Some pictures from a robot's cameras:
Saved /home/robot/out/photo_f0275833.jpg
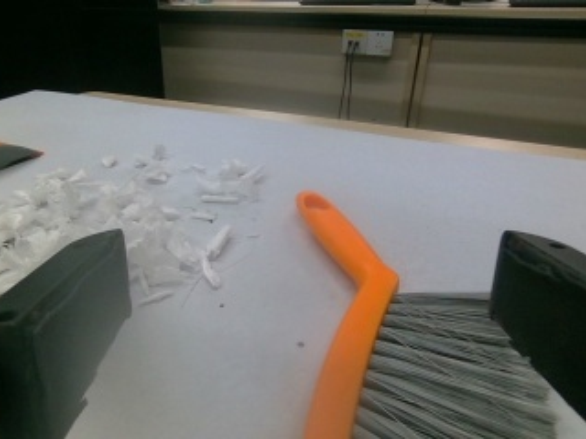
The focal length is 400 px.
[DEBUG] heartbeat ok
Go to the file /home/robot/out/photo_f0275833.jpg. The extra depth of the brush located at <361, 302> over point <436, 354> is 0.036 metres.
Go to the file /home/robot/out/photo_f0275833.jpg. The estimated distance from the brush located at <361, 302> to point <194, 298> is 0.084 metres.
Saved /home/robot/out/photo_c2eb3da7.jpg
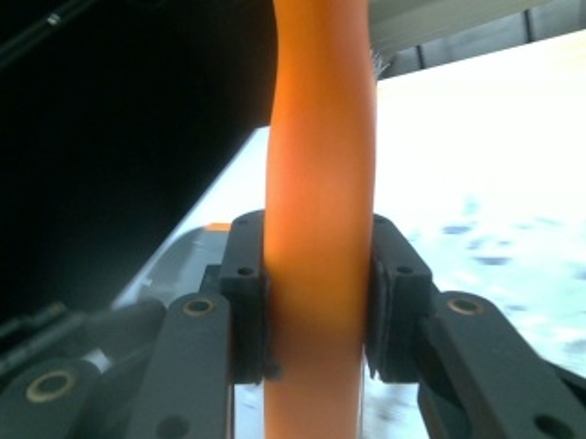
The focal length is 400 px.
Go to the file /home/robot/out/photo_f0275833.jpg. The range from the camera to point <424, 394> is 0.133 metres.
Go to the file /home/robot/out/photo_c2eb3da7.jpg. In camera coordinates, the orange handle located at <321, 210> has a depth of 0.080 metres.
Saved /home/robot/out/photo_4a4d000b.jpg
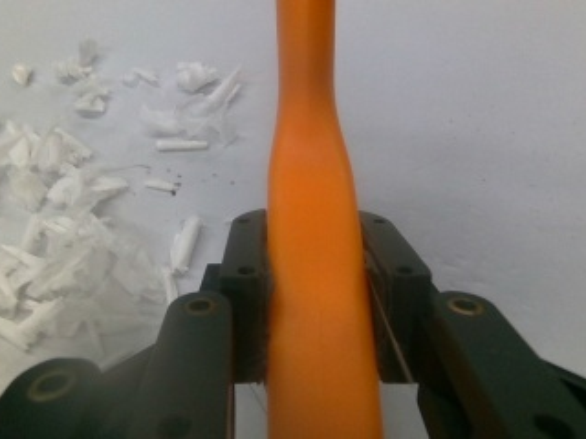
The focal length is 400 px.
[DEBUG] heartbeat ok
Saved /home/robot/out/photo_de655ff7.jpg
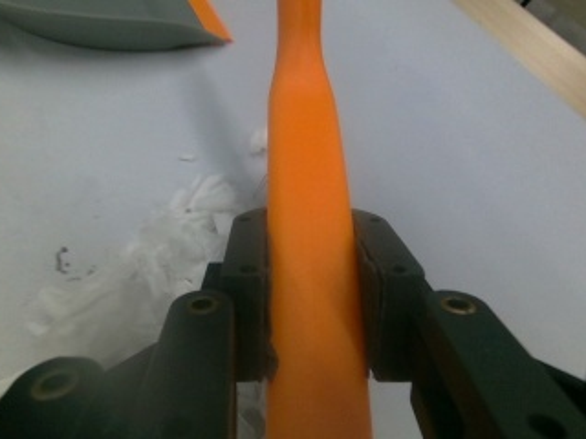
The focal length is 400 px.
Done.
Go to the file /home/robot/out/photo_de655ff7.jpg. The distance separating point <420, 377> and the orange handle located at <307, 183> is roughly 0.048 metres.
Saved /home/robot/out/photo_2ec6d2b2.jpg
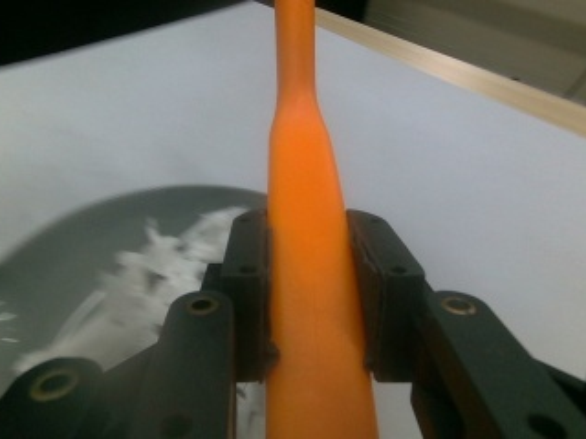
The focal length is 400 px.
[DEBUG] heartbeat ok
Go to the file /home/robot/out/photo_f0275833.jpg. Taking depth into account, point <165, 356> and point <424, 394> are 0.107 metres apart.
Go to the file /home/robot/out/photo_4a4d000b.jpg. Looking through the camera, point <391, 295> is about 0.076 metres away.
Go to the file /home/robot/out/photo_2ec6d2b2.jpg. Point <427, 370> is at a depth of 0.072 metres.
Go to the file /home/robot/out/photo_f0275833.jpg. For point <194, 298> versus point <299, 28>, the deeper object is point <299, 28>.
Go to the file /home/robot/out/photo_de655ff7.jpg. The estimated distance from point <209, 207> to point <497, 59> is 0.231 metres.
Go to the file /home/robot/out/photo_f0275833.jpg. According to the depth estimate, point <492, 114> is 1.375 metres from the camera.
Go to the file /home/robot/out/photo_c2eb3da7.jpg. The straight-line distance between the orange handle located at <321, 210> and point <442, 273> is 0.205 metres.
